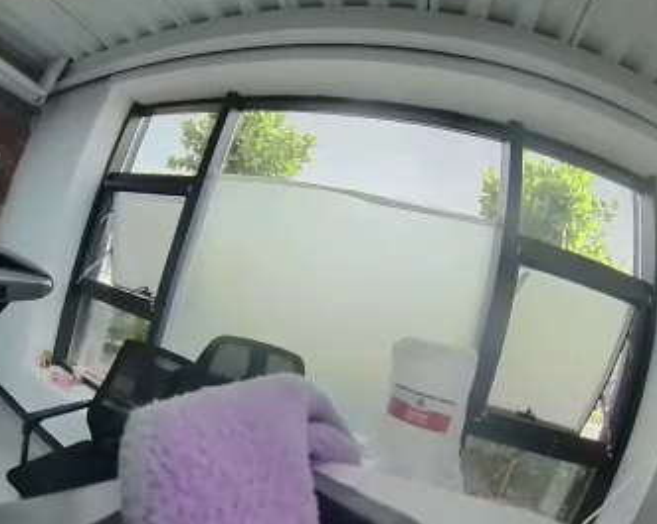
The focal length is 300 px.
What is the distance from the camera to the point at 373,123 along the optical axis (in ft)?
5.717

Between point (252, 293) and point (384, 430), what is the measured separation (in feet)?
3.351

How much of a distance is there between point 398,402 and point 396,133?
1.426 meters

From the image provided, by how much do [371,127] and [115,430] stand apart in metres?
2.061

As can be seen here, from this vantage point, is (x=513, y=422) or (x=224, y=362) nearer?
(x=224, y=362)

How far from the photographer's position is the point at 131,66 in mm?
1785

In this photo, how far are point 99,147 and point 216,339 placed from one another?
6.766 ft

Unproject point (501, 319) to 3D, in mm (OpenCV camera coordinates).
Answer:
(796, 236, 1312)

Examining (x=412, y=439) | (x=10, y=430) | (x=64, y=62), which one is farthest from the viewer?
(x=64, y=62)

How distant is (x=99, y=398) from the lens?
1.003 metres

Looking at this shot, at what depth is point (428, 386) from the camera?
2.782 feet

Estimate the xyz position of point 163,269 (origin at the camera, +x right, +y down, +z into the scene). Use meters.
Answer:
(-0.989, 0.026, 1.625)

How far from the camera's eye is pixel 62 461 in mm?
714

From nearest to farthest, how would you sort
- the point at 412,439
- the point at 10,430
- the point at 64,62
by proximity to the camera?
the point at 412,439 < the point at 10,430 < the point at 64,62

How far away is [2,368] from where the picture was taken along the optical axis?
1.415 m

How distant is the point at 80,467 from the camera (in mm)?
741

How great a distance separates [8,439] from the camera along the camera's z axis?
1007 millimetres

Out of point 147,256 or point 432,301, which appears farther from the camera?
point 147,256

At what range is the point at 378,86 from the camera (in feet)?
5.275

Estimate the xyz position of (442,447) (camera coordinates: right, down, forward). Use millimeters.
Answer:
(368, 539, 799)

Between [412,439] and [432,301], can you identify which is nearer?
[412,439]

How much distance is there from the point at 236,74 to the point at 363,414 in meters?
2.086

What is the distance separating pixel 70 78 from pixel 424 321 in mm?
3337
